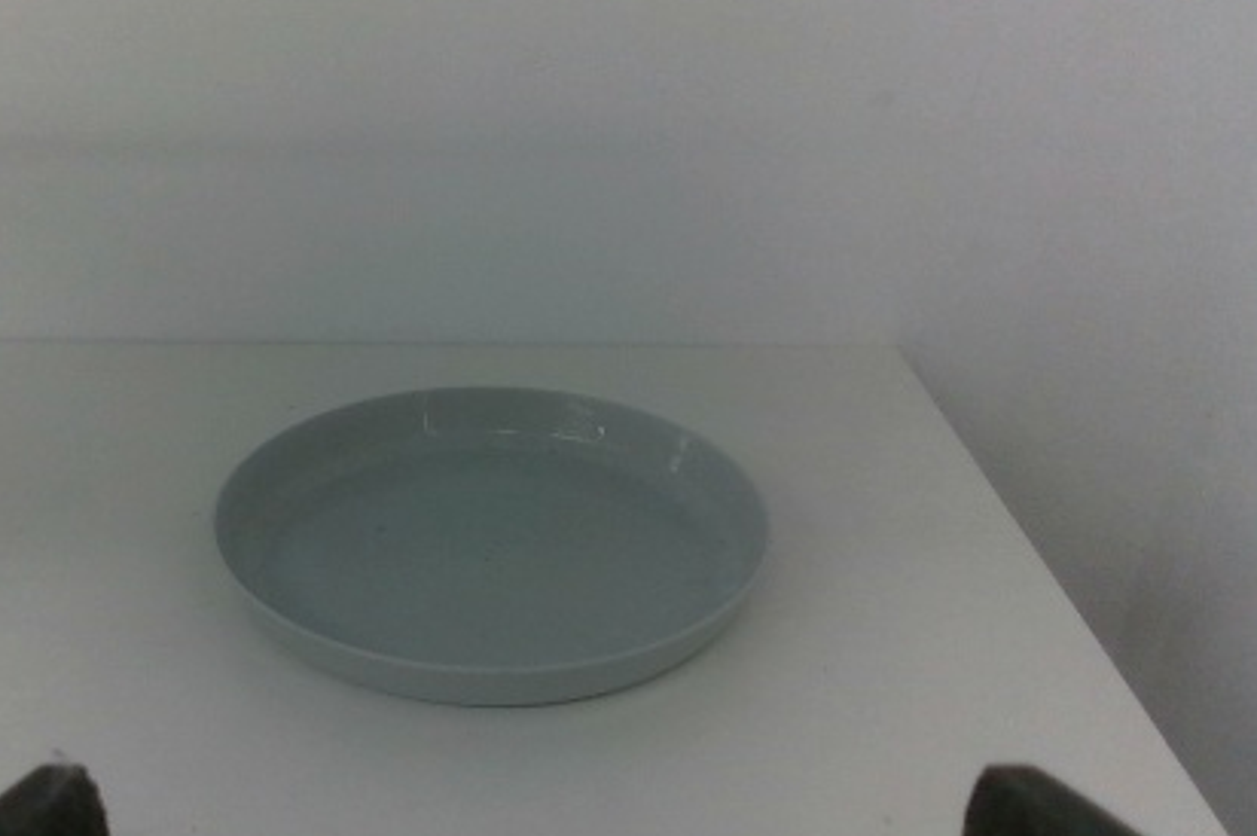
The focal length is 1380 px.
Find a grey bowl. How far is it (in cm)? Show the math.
Pixel: (492, 544)
Edges: (221, 546), (764, 546)
Apparent size = 764 - 221 = 543 px
Actual size ≈ 18.1 cm
Distance = focal length * actual size / apparent size = 1380 * 18.1 / 543 = 46.0 cm
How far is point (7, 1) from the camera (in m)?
0.573
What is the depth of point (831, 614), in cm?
45.8
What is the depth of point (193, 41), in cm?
58.3
